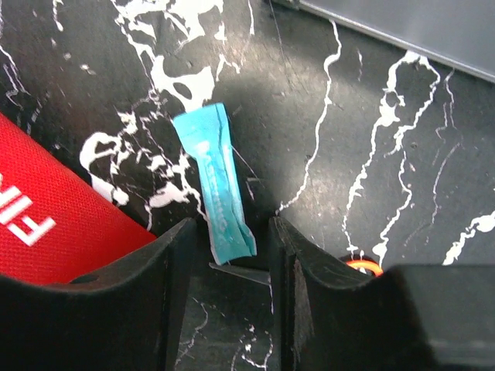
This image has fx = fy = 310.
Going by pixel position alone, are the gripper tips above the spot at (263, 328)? yep
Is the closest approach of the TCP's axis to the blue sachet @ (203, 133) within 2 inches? yep
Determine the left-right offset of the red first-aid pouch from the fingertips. left 2.7 inches
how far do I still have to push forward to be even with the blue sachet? 0.9 inches
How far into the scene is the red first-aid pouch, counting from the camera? 4.8 inches
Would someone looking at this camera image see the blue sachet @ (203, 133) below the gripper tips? nope
